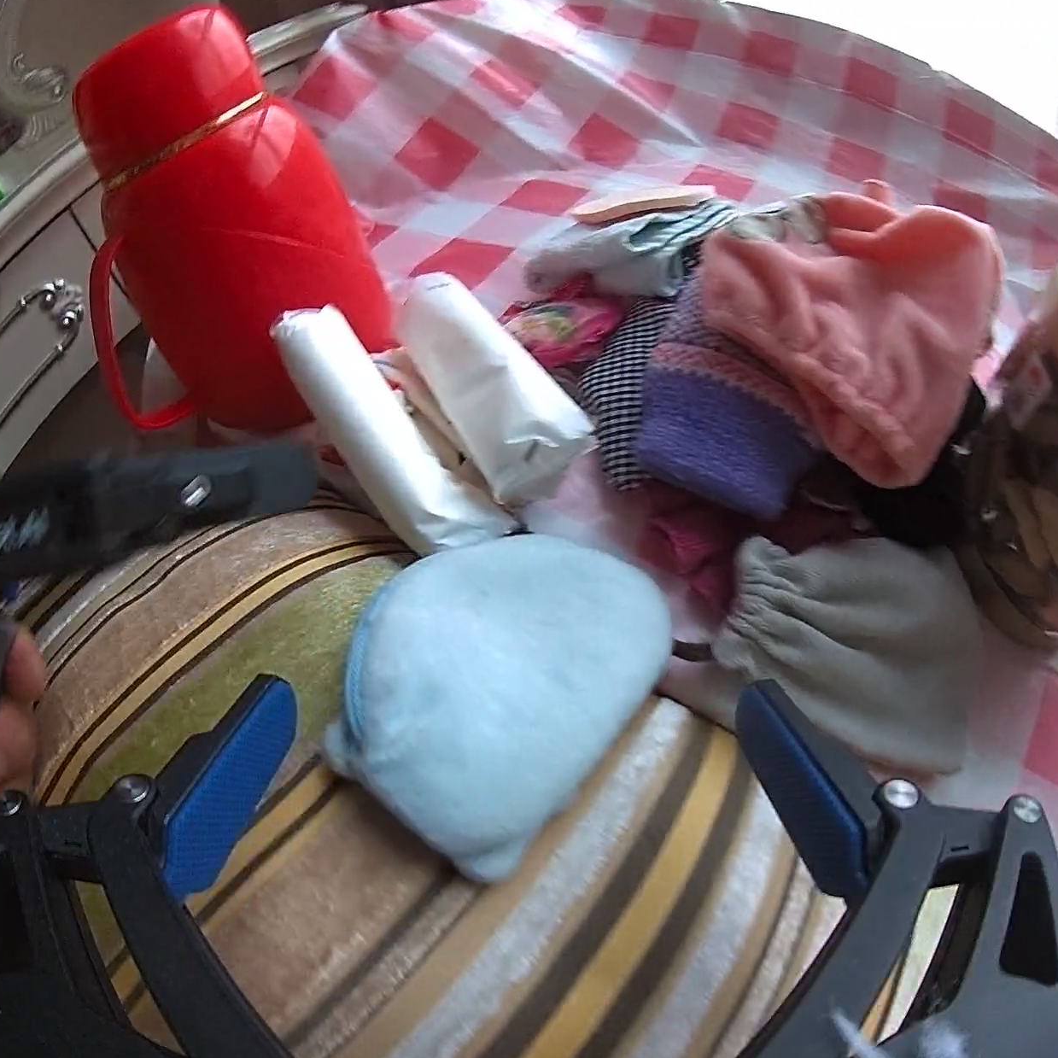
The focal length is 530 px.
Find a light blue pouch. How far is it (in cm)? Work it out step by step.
Location: (500, 663)
Edge pixels: (384, 587), (599, 760)
Size in the image = √((599 − 384)² + (760 − 587)²) = 276 px
Real size ≈ 7.5 cm
Depth = focal length × real size ÷ size in the image = 530 × 7.5 ÷ 276 = 14.4 cm
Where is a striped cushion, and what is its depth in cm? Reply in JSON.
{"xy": [662, 917], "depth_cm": 10.7}
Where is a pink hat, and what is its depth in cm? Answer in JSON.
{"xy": [875, 315], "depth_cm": 15.3}
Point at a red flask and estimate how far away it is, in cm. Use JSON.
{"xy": [230, 219], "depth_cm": 16.4}
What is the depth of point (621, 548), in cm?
21.1
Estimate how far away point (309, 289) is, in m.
0.21
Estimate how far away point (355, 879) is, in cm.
10.8
